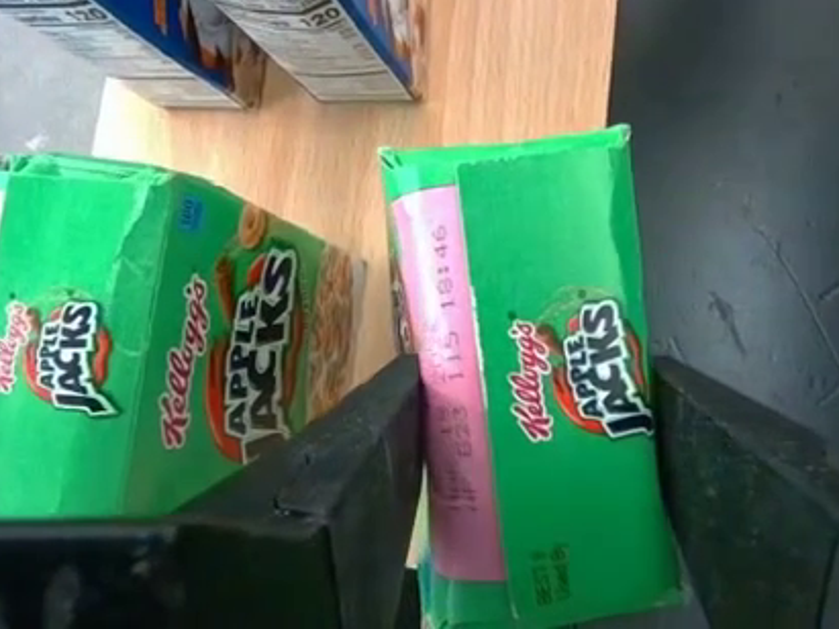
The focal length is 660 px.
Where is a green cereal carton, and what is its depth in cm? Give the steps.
Position in the image: (550, 556)
Edge pixels: (426, 393), (647, 370)
Size in pixels = √((647 − 426)² + (393 − 370)²) = 222 px
True size ≈ 3.2 cm
Distance from the camera = focal length × true size ÷ size in pixels = 660 × 3.2 ÷ 222 = 9.5 cm
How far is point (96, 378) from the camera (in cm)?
11.7
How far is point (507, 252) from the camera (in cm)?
9.5
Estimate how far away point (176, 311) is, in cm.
13.1
